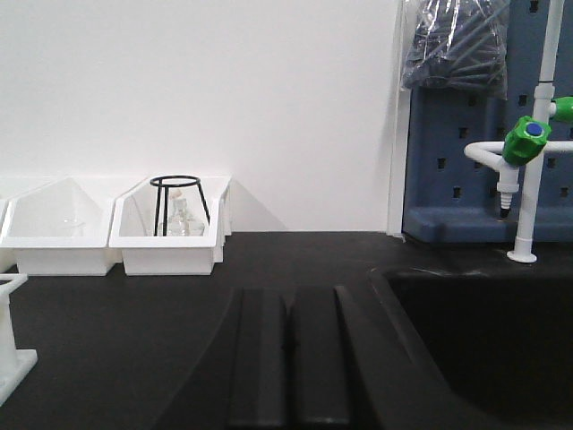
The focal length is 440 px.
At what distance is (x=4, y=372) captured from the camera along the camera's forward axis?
412 millimetres

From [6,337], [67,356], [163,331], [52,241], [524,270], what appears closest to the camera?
[6,337]

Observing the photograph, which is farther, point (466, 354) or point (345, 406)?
point (466, 354)

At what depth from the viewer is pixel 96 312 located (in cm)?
56.9

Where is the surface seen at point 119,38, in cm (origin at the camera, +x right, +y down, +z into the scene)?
(-29.8, -29.2, 79.5)

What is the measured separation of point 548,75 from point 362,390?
2.446ft

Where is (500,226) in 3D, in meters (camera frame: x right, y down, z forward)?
(0.375, 0.044, 0.782)

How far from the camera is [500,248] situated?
782mm

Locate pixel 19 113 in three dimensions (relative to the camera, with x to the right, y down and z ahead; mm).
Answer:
(-493, -163, 822)

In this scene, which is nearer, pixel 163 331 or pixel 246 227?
pixel 163 331

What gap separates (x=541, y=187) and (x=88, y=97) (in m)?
0.866

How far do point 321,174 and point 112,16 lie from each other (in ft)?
1.550

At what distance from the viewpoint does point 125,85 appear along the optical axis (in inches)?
32.15

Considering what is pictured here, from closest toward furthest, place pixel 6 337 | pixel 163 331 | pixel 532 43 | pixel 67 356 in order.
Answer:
pixel 6 337
pixel 67 356
pixel 163 331
pixel 532 43

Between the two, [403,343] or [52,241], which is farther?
[52,241]

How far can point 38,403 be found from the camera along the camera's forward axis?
15.88 inches

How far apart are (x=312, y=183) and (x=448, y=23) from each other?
36.3cm

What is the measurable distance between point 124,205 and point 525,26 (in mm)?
741

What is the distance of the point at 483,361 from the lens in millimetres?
708

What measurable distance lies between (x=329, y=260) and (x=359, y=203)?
186 mm

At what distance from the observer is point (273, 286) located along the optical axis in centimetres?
64.1

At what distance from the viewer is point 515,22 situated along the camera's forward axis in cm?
77.2

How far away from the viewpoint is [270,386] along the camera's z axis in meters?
0.075
